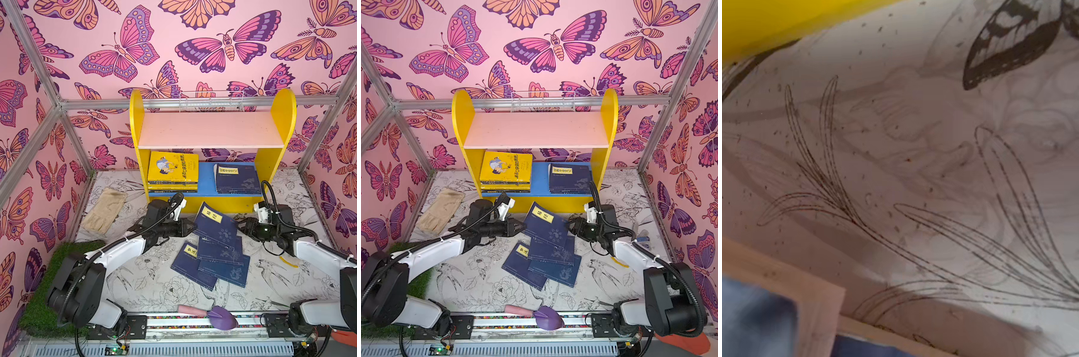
Operator: Please tell me the depth of point (848,350) as seen from the camera. Use a full sentence.
Robot: Seen from the camera, point (848,350) lies at a depth of 6.5 in.
Operator: Can you tell if point (855,137) is more than 3.2 in away from the camera? Write 1 for yes and 0 for no.
Robot: 1
Operator: how about point (863,324), is it farther than 4 in from the camera
Write 1 for yes and 0 for no.
Robot: 1
Operator: Estimate the camera's range to point (1030,270). Use a full sentence.
Robot: As far as I can tell, point (1030,270) is 6.5 in from the camera.
